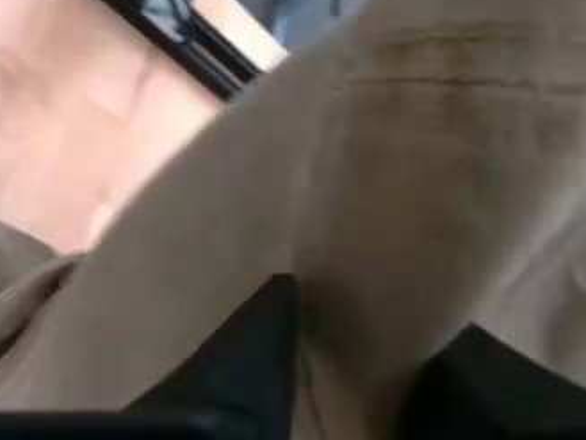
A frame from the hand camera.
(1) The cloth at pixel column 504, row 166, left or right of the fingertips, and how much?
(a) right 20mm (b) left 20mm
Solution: (a) right 20mm
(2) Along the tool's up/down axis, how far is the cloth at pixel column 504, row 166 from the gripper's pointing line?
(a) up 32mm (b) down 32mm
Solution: (a) up 32mm
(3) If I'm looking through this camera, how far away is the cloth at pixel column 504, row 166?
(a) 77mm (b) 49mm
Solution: (a) 77mm
